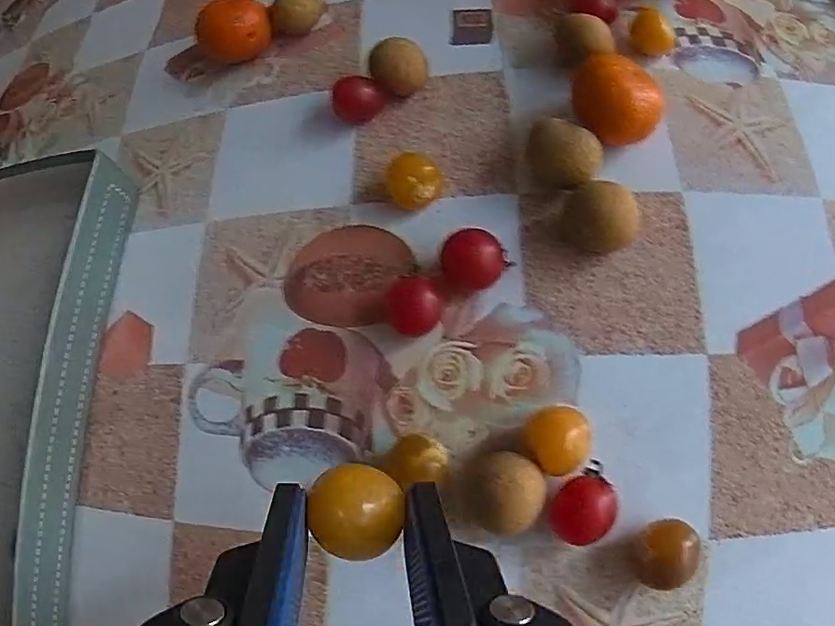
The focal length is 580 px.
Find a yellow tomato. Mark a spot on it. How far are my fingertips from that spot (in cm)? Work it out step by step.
Where the fingertips would meet: pixel (358, 516), depth ~ 12.9 cm
Yellow tomato: pixel (353, 506), depth ~ 11.4 cm
Forward = object depth - fingertip depth = 11.4 - 12.9 = -1.5 cm
Right of the fingertips ~ -0.1 cm
Down from the fingertips ~ -0.6 cm
Distance = sqrt(forward**2 + right**2 + down**2) = sqrt((-1.5)**2 + (-0.1)**2 + (-0.6)**2) = 1.6 cm
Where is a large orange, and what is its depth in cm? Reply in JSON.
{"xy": [617, 97], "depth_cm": 17.3}
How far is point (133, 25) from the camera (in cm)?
30.1
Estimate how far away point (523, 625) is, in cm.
7.1
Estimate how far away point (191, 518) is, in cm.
21.1
